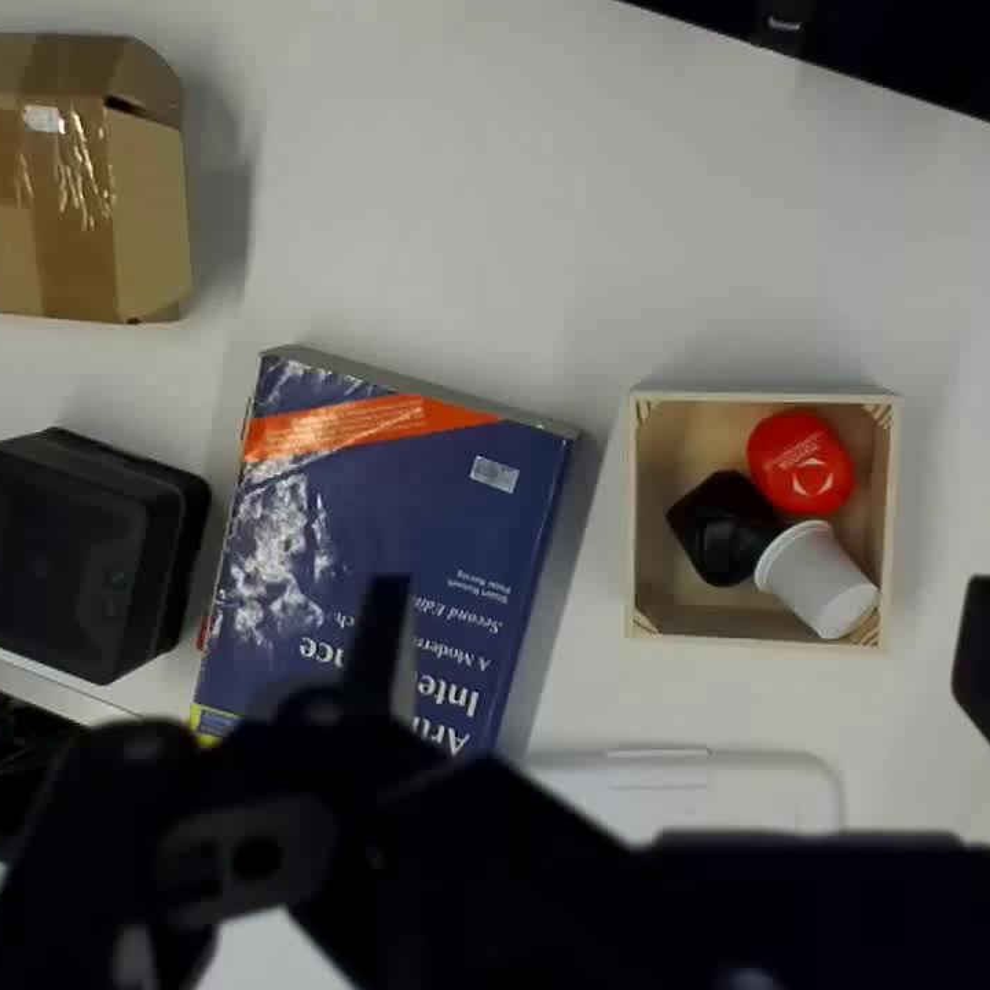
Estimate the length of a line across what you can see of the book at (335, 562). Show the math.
Actual size ≈ 18.2 cm
Edges: (225, 536), (529, 610)
Size in the image = √((529 − 225)² + (610 − 536)²) = 313 px
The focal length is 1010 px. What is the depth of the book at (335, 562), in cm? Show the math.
Depth = focal length × actual size ÷ size in the image = 1010 × 18.2 ÷ 313 = 58.7 cm
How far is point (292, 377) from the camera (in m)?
0.56
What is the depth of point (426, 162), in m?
0.57
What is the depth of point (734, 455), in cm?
56.2
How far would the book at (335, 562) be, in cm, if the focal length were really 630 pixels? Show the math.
Depth = focal length × actual size ÷ size in the image = 630 × 18.2 ÷ 313 = 36.6 cm
